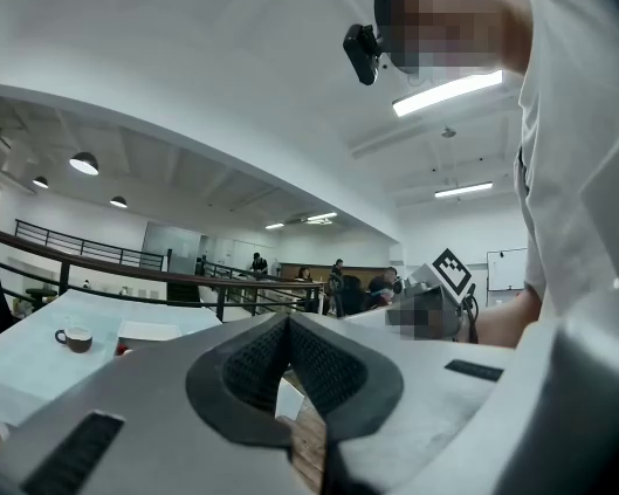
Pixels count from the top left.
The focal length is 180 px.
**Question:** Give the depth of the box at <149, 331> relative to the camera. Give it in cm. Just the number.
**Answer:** 51.8

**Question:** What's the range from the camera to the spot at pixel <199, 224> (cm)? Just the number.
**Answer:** 554.7

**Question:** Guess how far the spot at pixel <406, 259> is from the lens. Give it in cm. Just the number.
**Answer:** 472.1

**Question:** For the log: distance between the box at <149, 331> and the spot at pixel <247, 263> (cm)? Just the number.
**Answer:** 566.0

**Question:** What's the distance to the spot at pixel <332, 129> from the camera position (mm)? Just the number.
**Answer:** 2740

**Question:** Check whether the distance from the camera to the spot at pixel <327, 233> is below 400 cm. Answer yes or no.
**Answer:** no

